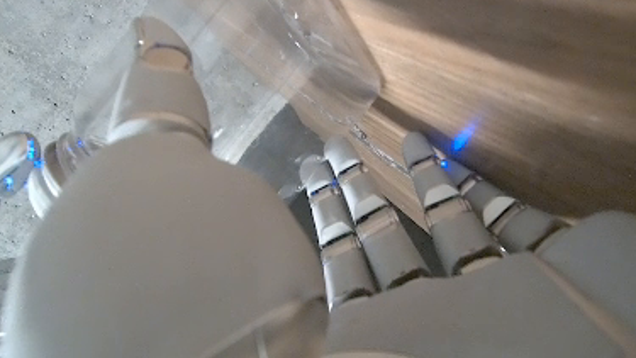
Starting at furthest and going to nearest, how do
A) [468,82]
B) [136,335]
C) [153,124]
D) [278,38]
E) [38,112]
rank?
1. [38,112]
2. [278,38]
3. [468,82]
4. [153,124]
5. [136,335]

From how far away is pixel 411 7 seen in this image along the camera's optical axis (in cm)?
11.0

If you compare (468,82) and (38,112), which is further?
(38,112)

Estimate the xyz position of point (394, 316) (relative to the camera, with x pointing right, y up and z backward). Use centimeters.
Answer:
(1.4, -2.3, -6.6)

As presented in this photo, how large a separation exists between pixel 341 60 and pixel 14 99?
1035mm

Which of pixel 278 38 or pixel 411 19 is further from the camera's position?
pixel 278 38

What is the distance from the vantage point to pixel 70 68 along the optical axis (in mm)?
941

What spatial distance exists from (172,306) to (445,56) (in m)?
0.099

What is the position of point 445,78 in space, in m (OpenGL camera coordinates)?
(0.043, 0.031, -0.124)

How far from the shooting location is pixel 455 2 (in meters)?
0.093

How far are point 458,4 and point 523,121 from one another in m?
0.037

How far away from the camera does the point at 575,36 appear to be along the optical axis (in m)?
0.071

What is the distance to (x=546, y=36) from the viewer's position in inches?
3.02

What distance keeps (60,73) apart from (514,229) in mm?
1089

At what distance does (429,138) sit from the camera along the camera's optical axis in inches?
6.60

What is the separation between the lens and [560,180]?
11.2cm

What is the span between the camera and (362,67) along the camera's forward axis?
147 millimetres

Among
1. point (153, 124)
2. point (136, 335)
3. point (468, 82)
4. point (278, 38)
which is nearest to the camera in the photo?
point (136, 335)

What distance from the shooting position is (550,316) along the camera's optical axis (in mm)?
57

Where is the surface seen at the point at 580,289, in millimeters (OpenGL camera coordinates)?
(44, -17, -60)

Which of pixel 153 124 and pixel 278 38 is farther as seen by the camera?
pixel 278 38

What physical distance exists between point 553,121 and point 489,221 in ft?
0.099
